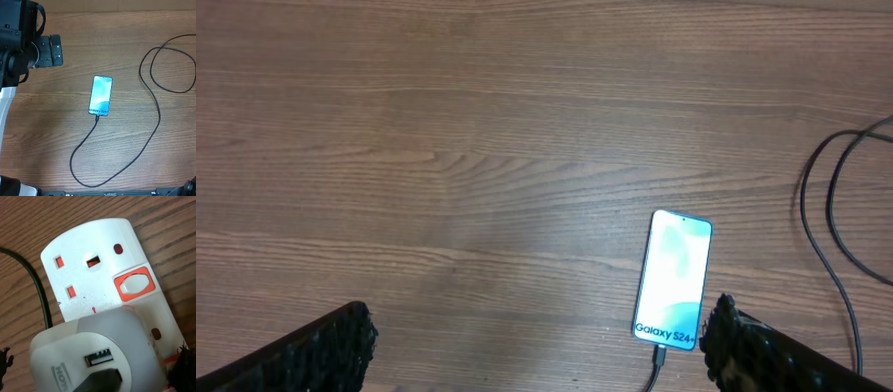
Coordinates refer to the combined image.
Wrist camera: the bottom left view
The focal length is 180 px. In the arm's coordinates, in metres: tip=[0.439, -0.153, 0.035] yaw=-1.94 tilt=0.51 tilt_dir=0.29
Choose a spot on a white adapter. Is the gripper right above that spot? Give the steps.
White adapter: pixel (94, 348)
Where the gripper would land: (92, 358)
Offset right in the picture ≈ 0.007 m
Offset up in the picture ≈ 0.010 m
Picture right, in the arm's axes = (cos(yaw), sin(yaw)) = (cos(-1.94), sin(-1.94)) = (-0.361, -0.933)
Picture up, in the arm's axes = (-sin(yaw), cos(yaw)) = (0.933, -0.361)
Move = offset right × picture right + offset up × picture up = 0.007 × (-0.361, -0.933) + 0.010 × (0.933, -0.361) = (0.007, -0.010) m
Goal = tip + move = (0.439, -0.153) + (0.007, -0.010) = (0.446, -0.163) m
Length of the move = √(0.007² + (-0.010)²) = 0.012 m
Lined up (within 0.02 m)? 0.012 < 0.02, so yes
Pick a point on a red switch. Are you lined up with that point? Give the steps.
Red switch: pixel (133, 286)
Where the gripper would land: (92, 358)
Offset right in the picture ≈ 0.019 m
Offset up in the picture ≈ 0.039 m
Picture right, in the arm's axes = (cos(yaw), sin(yaw)) = (cos(-1.94), sin(-1.94)) = (-0.361, -0.933)
Picture up, in the arm's axes = (-sin(yaw), cos(yaw)) = (0.933, -0.361)
Move = offset right × picture right + offset up × picture up = 0.019 × (-0.361, -0.933) + 0.039 × (0.933, -0.361) = (0.030, -0.032) m
Goal = tip + move = (0.439, -0.153) + (0.030, -0.032) = (0.469, -0.185) m
Length of the move = √(0.030² + (-0.032)²) = 0.044 m
Lined up (within 0.02 m)? 0.044 ≥ 0.02, so no
